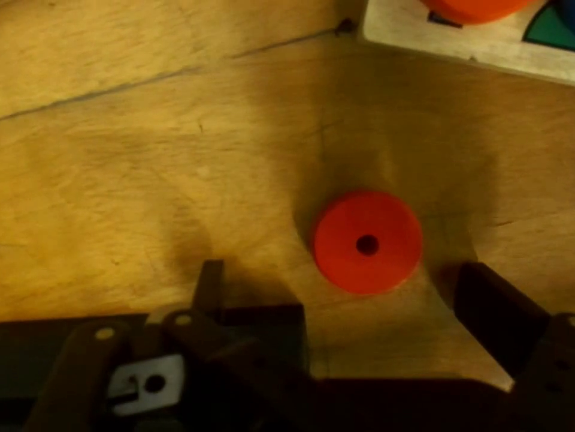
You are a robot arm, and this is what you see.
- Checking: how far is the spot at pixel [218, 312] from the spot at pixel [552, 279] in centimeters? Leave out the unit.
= 11.8
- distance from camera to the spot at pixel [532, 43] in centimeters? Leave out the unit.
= 12.9
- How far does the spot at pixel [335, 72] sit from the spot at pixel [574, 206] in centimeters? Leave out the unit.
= 9.3
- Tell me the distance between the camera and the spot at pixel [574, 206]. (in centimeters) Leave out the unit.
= 15.5
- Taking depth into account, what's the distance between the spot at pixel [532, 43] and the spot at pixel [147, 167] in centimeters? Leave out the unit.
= 12.5
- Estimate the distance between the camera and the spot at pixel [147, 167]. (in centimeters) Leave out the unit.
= 15.3
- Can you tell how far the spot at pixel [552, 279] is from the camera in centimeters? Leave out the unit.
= 16.2
